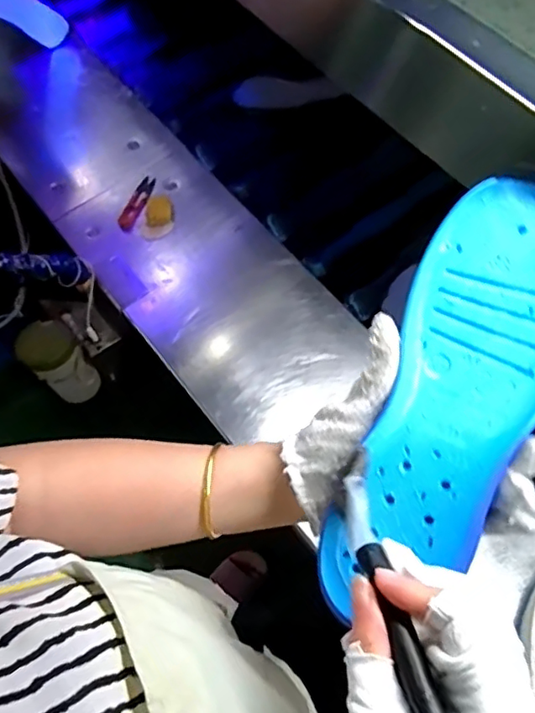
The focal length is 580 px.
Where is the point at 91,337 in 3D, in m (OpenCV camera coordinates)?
(-0.249, -0.028, 0.855)

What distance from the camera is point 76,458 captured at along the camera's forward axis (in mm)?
375

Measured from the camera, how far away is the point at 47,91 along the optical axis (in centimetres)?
105.7

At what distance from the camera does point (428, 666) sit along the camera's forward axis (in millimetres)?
253

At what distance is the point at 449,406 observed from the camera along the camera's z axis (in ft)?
1.086

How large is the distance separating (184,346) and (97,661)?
57.6 centimetres

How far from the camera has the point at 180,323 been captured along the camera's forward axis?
0.813m

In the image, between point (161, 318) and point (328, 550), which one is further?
point (161, 318)

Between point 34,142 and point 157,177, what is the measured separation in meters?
0.250

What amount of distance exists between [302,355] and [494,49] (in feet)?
1.443

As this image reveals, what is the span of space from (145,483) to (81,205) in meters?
0.659

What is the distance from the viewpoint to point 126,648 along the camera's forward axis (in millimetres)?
259

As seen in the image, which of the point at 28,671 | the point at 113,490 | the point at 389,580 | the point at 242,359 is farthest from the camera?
the point at 242,359

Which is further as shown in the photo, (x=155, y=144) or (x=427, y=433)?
(x=155, y=144)

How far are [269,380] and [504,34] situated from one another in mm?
465

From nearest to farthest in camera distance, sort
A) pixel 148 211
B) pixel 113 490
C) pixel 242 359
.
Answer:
pixel 113 490 < pixel 242 359 < pixel 148 211

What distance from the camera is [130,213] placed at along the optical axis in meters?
0.890

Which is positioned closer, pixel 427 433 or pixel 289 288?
pixel 427 433

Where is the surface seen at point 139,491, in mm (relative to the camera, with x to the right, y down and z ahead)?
(-78, 83, 366)

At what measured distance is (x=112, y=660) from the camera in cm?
24.8

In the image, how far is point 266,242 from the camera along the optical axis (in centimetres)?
86.7

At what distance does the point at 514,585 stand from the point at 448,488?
406 millimetres

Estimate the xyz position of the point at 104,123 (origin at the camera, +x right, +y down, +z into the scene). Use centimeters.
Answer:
(-26.6, -38.4, 97.8)
